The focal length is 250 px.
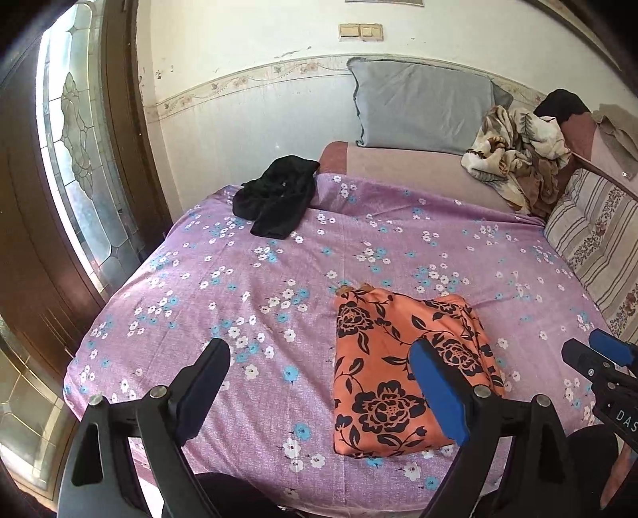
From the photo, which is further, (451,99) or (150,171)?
(150,171)

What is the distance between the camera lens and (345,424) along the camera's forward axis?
22.5 centimetres

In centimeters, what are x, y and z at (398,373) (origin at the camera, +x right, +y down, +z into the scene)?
(10.0, 12.3, 27.4)

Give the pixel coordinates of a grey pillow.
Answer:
(423,108)

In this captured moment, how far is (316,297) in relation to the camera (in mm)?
477

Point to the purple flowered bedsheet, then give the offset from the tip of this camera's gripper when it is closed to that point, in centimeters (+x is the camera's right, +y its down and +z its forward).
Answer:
(279, 279), offset (-8.3, -2.3, 39.6)

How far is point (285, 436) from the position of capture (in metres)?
0.26

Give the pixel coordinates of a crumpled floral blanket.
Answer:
[518,155]

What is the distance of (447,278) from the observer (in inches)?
19.38

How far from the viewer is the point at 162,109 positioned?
837 mm

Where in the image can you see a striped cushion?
[598, 243]

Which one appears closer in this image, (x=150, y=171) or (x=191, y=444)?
(x=191, y=444)

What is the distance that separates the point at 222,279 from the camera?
0.54 metres

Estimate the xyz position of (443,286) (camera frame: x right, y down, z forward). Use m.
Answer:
(0.269, 0.026, 0.476)

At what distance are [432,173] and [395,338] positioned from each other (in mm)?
603

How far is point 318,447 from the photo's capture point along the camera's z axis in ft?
0.82

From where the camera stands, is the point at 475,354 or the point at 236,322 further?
the point at 236,322

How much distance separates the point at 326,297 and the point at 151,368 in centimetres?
36.2

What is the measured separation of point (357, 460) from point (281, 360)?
0.18 m

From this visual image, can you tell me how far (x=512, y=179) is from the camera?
0.61 meters

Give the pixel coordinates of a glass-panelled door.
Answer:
(76, 159)

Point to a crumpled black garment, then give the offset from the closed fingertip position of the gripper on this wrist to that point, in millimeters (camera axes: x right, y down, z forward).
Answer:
(279,195), offset (-120, -281, 606)

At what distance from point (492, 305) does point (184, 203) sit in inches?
56.24
